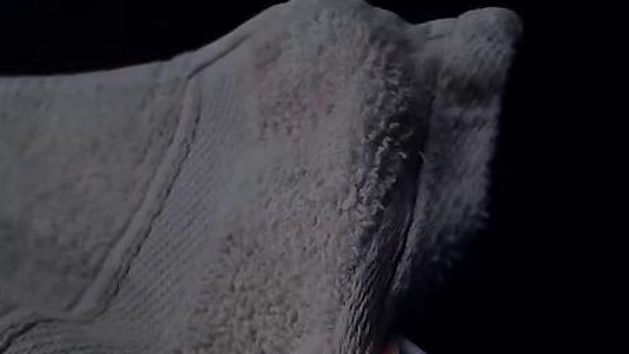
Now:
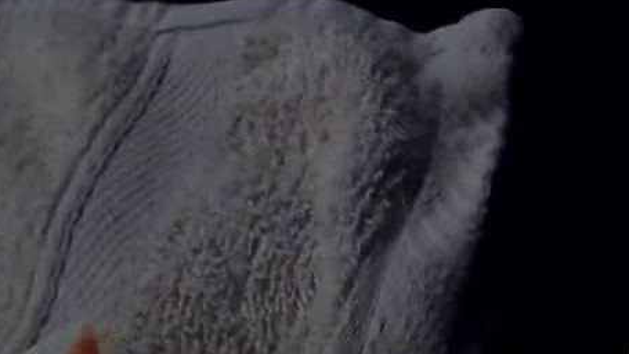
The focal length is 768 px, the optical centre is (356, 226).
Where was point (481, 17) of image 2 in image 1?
moved
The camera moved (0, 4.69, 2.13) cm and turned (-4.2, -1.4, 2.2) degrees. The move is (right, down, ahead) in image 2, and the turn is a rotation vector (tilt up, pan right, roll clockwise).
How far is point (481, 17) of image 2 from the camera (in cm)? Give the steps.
Match in image 1: it moved, so can't triangulate
Depth ~ 16.3 cm
